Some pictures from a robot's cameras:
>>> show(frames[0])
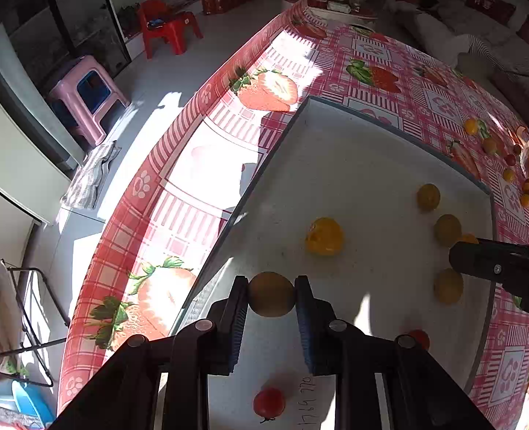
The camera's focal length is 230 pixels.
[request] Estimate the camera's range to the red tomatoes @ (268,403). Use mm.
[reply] 97 mm
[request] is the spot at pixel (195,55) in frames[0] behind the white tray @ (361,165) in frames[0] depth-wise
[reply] yes
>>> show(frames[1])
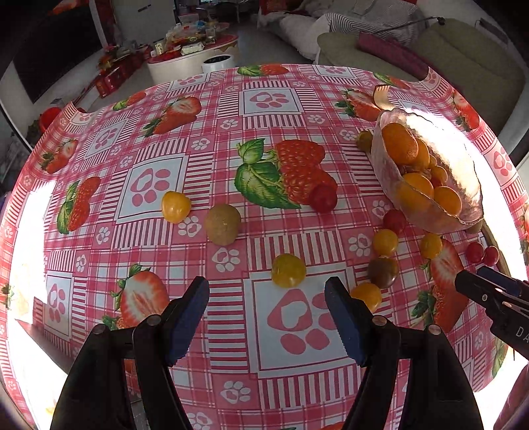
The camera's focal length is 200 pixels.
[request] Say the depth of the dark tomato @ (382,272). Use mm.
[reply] 112 mm
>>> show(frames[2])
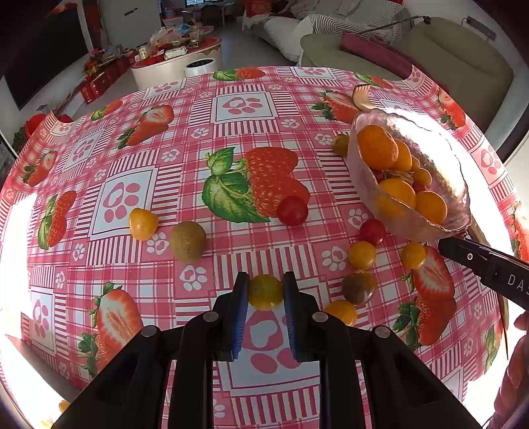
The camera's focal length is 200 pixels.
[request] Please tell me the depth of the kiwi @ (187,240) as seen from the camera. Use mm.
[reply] 118 mm
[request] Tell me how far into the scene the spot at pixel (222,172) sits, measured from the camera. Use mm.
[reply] 166 mm
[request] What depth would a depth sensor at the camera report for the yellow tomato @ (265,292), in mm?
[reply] 106 mm
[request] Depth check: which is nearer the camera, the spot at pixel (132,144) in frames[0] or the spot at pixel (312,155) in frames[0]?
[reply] the spot at pixel (312,155) in frames[0]
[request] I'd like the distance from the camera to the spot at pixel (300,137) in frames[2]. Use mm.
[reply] 189 mm
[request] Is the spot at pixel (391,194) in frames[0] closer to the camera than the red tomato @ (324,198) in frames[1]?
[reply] no
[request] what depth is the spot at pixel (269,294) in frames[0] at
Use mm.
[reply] 106 mm
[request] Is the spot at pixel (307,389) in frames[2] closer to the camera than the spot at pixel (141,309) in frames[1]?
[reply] yes
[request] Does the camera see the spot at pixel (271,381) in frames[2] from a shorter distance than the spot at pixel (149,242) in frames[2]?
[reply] yes
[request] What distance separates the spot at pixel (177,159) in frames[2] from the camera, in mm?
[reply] 175 mm
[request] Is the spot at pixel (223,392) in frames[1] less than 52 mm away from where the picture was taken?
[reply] no
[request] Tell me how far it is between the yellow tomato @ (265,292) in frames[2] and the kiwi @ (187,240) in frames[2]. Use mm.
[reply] 56 mm
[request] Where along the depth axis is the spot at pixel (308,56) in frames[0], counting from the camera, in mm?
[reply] 271 mm
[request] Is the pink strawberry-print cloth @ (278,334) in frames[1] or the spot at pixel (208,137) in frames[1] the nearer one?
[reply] the pink strawberry-print cloth @ (278,334) in frames[1]
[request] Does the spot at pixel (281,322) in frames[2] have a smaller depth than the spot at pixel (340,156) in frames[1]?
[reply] yes
